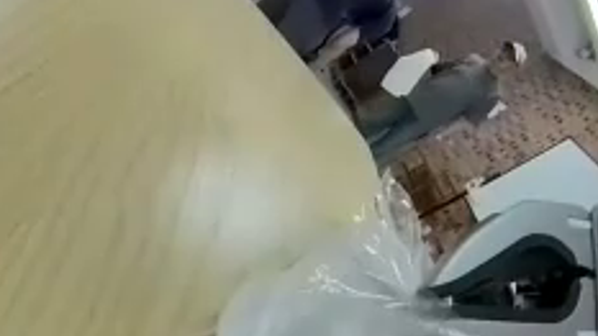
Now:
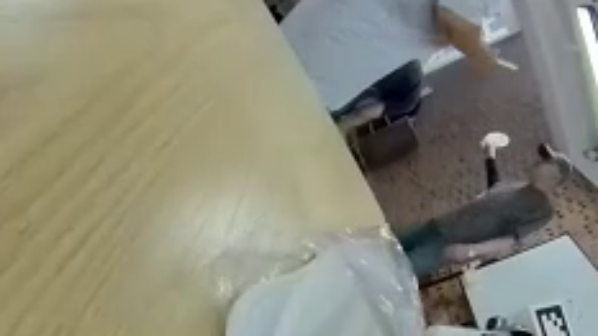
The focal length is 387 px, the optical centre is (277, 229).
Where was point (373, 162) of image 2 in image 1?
[362, 94]
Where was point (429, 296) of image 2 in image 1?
[437, 221]
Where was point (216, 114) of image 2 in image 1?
[82, 53]
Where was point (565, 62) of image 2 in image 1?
out of view
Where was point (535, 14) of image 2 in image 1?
out of view
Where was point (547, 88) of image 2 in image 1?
out of view
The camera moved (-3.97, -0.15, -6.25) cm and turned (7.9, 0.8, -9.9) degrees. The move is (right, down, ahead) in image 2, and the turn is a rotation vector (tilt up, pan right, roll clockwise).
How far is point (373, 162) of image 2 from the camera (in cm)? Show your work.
Same point in image 1: (362, 94)
Lens distortion: small
With the camera's turn undone = (362, 94) rotated by (-7.9, -0.8, 9.9) degrees = (370, 167)
Disparity in y = 167 - 162 = 5 px, too small to triangulate
Depth ≈ 590.9 cm
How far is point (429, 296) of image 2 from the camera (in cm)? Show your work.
Same point in image 1: (437, 221)
Lens distortion: too large to triangulate
Depth ≈ 292.0 cm
